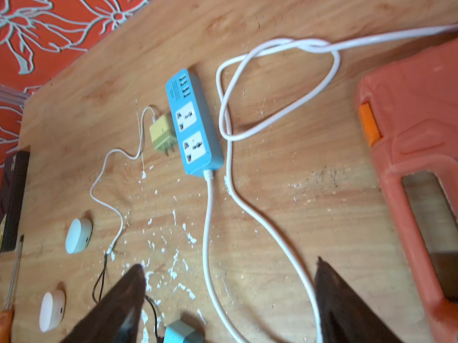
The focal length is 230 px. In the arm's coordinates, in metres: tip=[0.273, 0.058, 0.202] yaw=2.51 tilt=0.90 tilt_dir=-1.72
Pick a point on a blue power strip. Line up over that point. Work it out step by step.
Blue power strip: pixel (193, 123)
Spot straight below the gripper: (319, 244)
Gap right in the picture ≈ -0.153 m
Gap up in the picture ≈ 0.147 m
Picture right, in the arm's axes = (cos(yaw), sin(yaw)) = (cos(2.51), sin(2.51)) = (-0.807, 0.590)
Picture up, in the arm's axes = (-sin(yaw), cos(yaw)) = (-0.590, -0.807)
Move = gap right · picture right + gap up · picture up = -0.153 · (-0.807, 0.590) + 0.147 · (-0.590, -0.807) = (0.037, -0.209) m
New position = tip + move = (0.273, 0.058) + (0.037, -0.209) = (0.310, -0.151) m
Distance to move = √(0.037² + (-0.209)²) = 0.212 m
Lined up before the move (within 0.02 m)? 0.212 ≥ 0.02, so no
